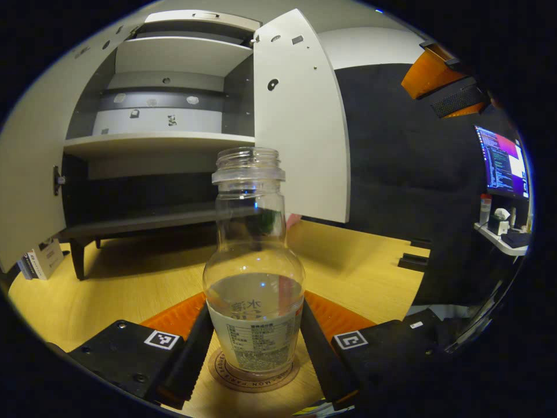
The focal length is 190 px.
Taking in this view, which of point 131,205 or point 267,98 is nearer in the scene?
point 267,98

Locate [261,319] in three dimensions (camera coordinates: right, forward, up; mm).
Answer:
(-7, 83, -67)

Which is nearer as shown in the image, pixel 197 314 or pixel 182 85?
pixel 197 314

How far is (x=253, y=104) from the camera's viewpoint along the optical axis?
439 millimetres

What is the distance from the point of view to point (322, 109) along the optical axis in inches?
10.73

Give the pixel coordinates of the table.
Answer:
[135, 289]

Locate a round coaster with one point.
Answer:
[255,385]

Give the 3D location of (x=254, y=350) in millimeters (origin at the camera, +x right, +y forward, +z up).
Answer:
(-11, 83, -100)

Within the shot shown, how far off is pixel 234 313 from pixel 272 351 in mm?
46

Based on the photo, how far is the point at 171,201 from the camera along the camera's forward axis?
0.53 meters

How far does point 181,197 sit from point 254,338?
0.58 meters

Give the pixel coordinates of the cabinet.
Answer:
(158,144)

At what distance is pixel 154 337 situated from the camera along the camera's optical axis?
0.05 meters

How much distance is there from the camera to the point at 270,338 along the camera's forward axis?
85 millimetres

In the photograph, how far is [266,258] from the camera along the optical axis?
9.5 centimetres

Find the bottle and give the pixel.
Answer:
[255,273]

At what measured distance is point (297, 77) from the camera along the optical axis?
11.62 inches

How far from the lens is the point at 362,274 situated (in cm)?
34.4

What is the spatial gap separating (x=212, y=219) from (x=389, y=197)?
1.06 metres

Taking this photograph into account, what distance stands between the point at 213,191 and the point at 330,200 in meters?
0.45

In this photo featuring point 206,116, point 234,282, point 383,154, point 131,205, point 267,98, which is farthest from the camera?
point 383,154
